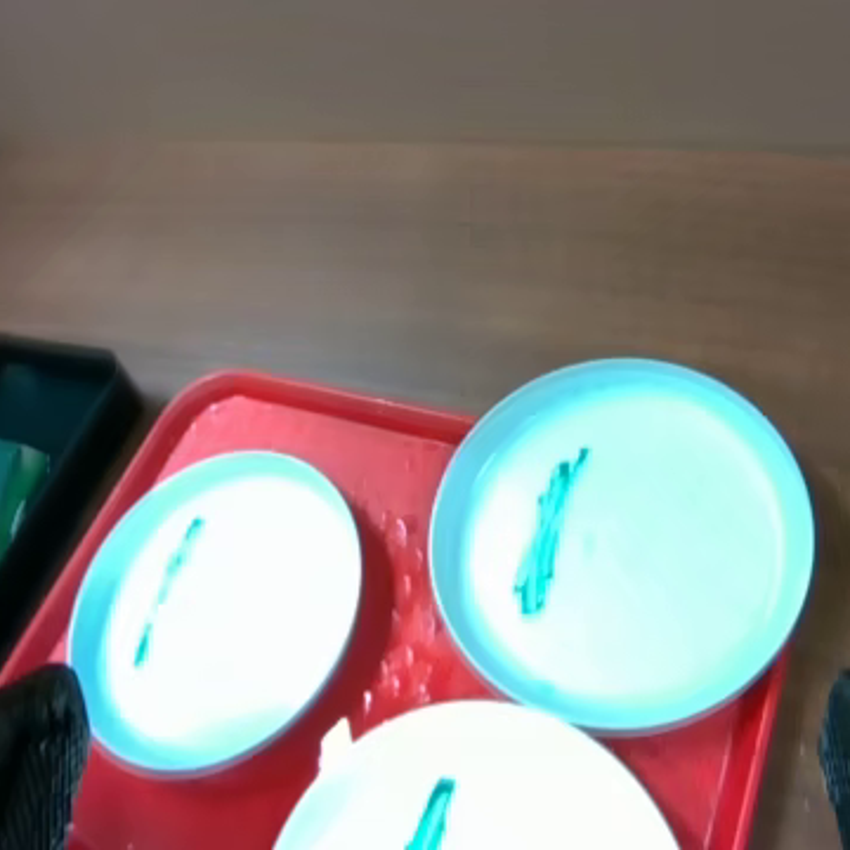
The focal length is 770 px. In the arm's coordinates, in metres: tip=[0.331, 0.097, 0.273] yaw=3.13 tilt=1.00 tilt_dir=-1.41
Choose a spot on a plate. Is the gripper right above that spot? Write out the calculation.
Plate: at (619, 530)
Where the gripper would land: (627, 837)
Gap right in the image ≈ 0.011 m
Gap up in the image ≈ 0.138 m
Image right, in the arm's axes = (cos(yaw), sin(yaw)) = (cos(3.13), sin(3.13)) = (-1.000, 0.012)
Image up, in the arm's axes = (-sin(yaw), cos(yaw)) = (-0.012, -1.000)
Move = gap right × image right + gap up × image up = 0.011 × (-1.000, 0.012) + 0.138 × (-0.012, -1.000) = (-0.013, -0.138) m
Target = tip + move = (0.331, 0.097) + (-0.013, -0.138) = (0.318, -0.041) m
Length of the move = √((-0.013)² + (-0.138)²) = 0.139 m
Lined up (within 0.02 m)? 0.139 ≥ 0.02, so no
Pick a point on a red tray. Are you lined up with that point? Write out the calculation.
Red tray: at (378, 445)
Where the gripper would land: (627, 837)
Gap right in the image ≈ -0.130 m
Gap up in the image ≈ 0.217 m
Image right, in the arm's axes = (cos(yaw), sin(yaw)) = (cos(3.13), sin(3.13)) = (-1.000, 0.012)
Image up, in the arm's axes = (-sin(yaw), cos(yaw)) = (-0.012, -1.000)
Move = gap right × image right + gap up × image up = -0.130 × (-1.000, 0.012) + 0.217 × (-0.012, -1.000) = (0.127, -0.219) m
Target = tip + move = (0.331, 0.097) + (0.127, -0.219) = (0.458, -0.122) m
Length of the move = √(0.127² + (-0.219)²) = 0.253 m
Lined up (within 0.02 m)? 0.253 ≥ 0.02, so no
